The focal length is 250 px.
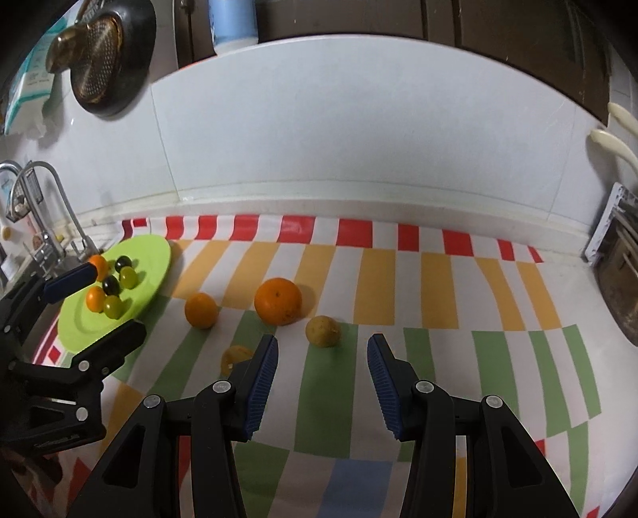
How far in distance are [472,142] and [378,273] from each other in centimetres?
20.1

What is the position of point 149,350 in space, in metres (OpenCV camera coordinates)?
(-0.173, 0.076, 0.192)

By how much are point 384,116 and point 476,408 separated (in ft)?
0.905

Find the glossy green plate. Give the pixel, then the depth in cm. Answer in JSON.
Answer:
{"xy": [155, 255], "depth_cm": 28.3}

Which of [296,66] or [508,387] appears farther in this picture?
[296,66]

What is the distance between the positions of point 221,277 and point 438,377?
0.792 ft

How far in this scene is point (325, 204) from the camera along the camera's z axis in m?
0.301

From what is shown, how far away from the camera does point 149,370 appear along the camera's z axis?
17.6 centimetres

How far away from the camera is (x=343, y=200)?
29.4 centimetres

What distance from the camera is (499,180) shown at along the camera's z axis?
245 mm

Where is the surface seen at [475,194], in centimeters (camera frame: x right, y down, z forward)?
(20.2, -10.6, 26.8)

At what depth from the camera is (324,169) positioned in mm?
285

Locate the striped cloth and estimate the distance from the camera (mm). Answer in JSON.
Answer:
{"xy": [439, 358], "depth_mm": 180}

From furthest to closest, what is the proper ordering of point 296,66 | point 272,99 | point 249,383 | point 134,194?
point 134,194 > point 272,99 > point 296,66 > point 249,383

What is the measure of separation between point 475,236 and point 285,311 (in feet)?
0.856

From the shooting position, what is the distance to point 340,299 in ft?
0.765

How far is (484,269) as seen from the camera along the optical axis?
0.249 metres

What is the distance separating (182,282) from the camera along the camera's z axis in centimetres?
26.0

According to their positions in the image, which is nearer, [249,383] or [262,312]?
[249,383]
